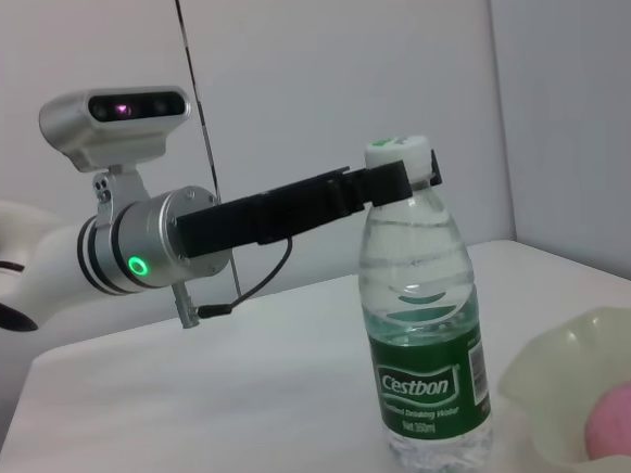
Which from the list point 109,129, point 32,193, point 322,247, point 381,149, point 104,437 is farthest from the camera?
point 322,247

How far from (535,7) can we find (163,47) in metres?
0.416

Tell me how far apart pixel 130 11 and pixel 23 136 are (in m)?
0.179

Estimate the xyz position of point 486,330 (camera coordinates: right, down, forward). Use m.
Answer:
(0.156, 0.086, 0.601)

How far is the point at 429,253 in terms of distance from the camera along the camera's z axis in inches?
13.89

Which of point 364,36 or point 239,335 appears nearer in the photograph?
point 239,335

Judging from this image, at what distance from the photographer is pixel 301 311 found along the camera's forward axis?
0.726 metres

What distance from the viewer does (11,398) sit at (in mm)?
758

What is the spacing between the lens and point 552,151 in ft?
2.498

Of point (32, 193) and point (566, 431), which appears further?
point (32, 193)

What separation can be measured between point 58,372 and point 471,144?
557 millimetres

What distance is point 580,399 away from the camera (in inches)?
16.28

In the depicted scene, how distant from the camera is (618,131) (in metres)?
0.656

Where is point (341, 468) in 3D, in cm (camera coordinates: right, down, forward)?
(1.7, 15.1, 42.7)

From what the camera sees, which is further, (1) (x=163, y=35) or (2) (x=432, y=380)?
(1) (x=163, y=35)

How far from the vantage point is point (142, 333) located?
74.0cm

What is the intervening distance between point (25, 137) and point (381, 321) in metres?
0.522

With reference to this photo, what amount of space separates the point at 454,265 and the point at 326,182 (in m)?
0.083

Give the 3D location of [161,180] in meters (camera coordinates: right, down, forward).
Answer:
(-0.180, -0.065, 0.775)

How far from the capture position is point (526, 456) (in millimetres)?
408

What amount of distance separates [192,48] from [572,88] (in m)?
0.420

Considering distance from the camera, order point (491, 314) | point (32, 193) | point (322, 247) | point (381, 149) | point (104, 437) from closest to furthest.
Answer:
1. point (381, 149)
2. point (104, 437)
3. point (491, 314)
4. point (32, 193)
5. point (322, 247)

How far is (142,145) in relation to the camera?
42.7 centimetres
